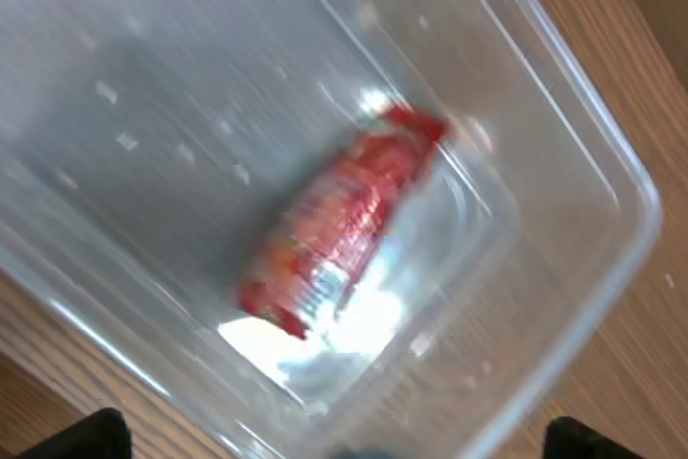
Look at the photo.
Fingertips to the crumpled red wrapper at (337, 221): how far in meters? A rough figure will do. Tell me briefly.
Roughly 0.13 meters.
